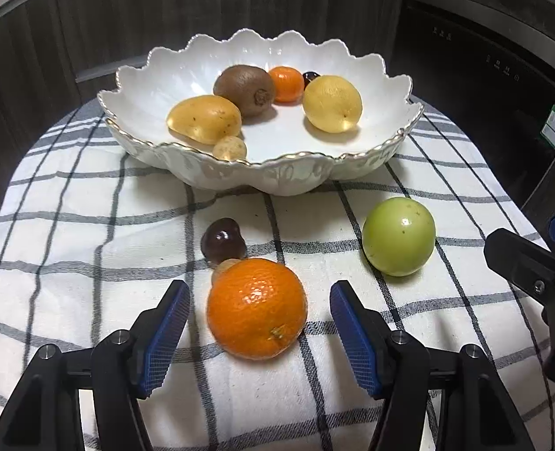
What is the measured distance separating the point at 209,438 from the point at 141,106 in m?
0.27

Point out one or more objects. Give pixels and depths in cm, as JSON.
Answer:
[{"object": "bowl", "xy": [158, 80], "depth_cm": 24.3}, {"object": "cloth-covered counter", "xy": [57, 268], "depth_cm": 14.0}]

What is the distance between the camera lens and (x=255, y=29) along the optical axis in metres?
0.60

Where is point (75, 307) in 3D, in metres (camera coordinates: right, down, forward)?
(-0.124, 0.053, 0.127)

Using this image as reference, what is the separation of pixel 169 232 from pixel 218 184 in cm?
4.8

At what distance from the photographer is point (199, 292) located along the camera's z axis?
0.482 feet

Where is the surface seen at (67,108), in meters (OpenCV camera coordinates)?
(-0.677, -0.380, 0.616)

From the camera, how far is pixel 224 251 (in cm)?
14.6

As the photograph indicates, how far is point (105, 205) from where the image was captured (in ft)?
0.59

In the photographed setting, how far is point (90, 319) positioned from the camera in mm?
125

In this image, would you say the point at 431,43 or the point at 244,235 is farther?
the point at 431,43

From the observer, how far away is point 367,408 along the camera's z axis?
0.11 metres

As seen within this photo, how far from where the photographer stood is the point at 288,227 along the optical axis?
18.3 cm

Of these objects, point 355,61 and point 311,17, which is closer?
point 355,61

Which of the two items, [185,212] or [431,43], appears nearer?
[185,212]

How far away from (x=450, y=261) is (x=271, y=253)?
135mm

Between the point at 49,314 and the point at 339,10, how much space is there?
869 millimetres

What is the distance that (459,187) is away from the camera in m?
0.23
